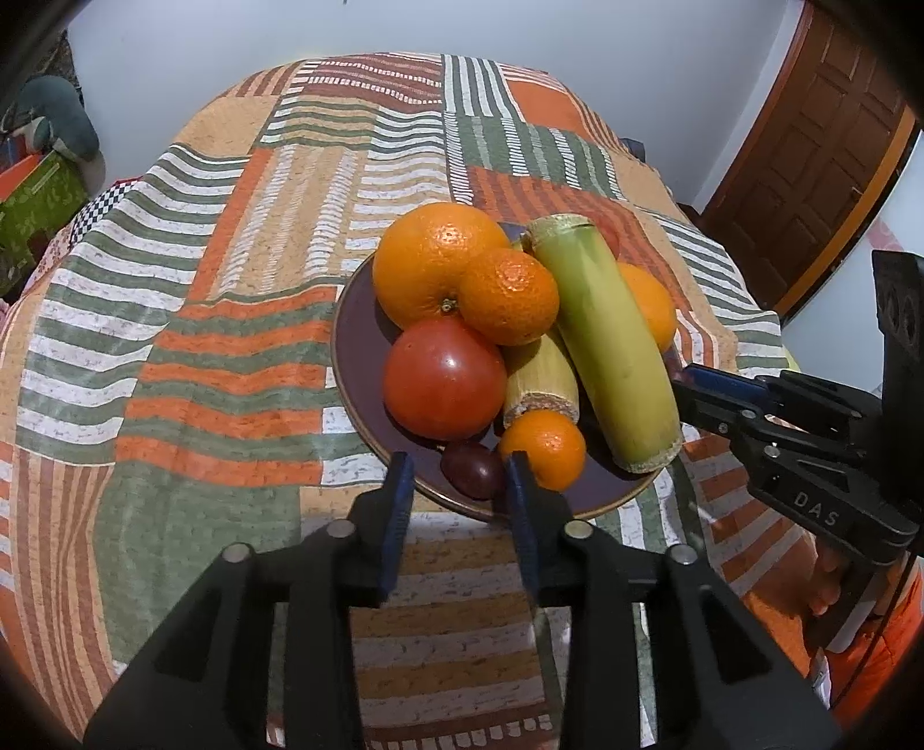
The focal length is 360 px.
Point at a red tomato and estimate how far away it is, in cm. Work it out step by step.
Position in the image: (445, 378)
Edges: (394, 342), (492, 421)
Size in the image = √((492 - 394)² + (421 - 342)²) = 126 px
True size ≈ 4.8 cm
Distance = focal length × true size / size in the image = 360 × 4.8 / 126 = 13.7 cm
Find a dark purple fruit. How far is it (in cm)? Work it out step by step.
Position in the image: (471, 470)
Edges: (462, 494), (484, 445)
Size in the image = √((484 - 462)² + (494 - 445)²) = 54 px
True size ≈ 2.1 cm
Distance = focal length × true size / size in the image = 360 × 2.1 / 54 = 14.0 cm
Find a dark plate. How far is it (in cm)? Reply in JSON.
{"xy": [353, 346], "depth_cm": 15.9}
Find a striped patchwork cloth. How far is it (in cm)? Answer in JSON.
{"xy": [231, 346], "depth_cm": 16.5}
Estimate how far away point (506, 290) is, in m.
0.119
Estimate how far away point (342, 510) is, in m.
0.127
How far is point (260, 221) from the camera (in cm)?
21.6
